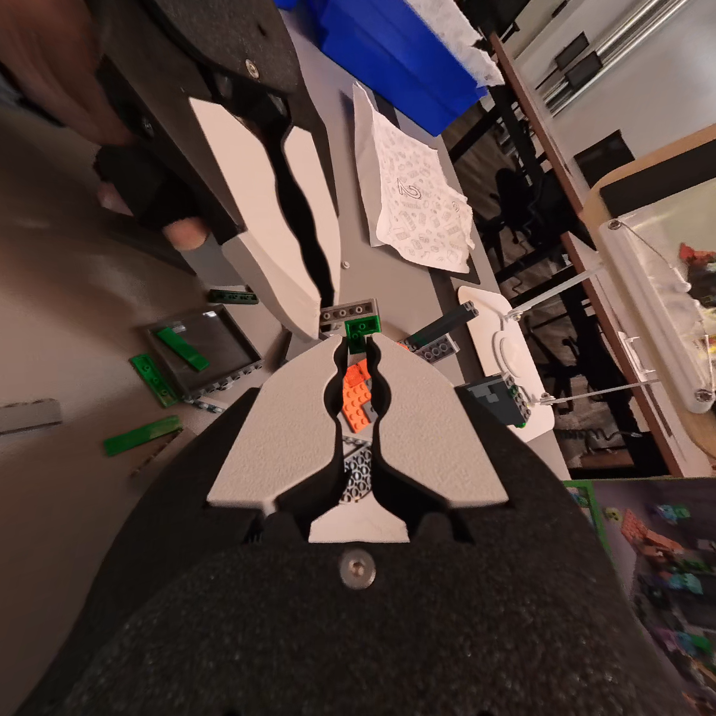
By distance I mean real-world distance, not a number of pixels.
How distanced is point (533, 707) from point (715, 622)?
1.245 ft

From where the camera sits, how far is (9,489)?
0.123 metres

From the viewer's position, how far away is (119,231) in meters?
0.182

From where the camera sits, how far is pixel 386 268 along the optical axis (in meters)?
0.339

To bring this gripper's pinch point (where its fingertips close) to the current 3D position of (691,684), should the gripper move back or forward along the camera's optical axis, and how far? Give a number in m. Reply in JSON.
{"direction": "forward", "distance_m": 0.099}

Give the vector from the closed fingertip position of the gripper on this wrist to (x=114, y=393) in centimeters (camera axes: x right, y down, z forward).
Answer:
(-12.5, 2.7, 1.0)

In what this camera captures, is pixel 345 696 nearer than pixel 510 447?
Yes

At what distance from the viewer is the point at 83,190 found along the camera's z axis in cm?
17.8

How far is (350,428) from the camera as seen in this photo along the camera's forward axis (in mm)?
236

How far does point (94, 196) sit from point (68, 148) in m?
0.033

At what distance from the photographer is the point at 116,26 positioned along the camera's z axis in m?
0.080

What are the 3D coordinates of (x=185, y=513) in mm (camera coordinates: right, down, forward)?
(-35, 32, 61)

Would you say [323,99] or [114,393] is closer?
[114,393]

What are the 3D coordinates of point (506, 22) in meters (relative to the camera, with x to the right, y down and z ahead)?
(1.471, -3.308, 2.966)

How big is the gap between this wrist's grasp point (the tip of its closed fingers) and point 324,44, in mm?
499

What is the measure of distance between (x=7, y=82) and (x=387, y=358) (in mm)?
194

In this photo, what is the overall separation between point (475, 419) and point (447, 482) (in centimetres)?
2.4

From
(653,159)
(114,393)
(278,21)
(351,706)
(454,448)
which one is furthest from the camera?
(653,159)

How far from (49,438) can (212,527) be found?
133 mm

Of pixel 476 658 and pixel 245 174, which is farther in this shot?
pixel 245 174

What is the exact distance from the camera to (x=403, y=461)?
0.072 m

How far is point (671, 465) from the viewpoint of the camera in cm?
111.0

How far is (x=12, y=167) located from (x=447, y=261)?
0.379 m

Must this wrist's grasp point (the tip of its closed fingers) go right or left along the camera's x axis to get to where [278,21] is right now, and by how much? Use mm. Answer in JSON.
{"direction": "left", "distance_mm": 34}

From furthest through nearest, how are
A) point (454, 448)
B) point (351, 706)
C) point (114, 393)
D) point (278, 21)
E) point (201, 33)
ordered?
point (114, 393)
point (278, 21)
point (201, 33)
point (454, 448)
point (351, 706)

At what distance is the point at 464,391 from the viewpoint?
3.70 inches

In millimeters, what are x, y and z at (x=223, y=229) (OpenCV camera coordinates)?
(-48, -45, 106)
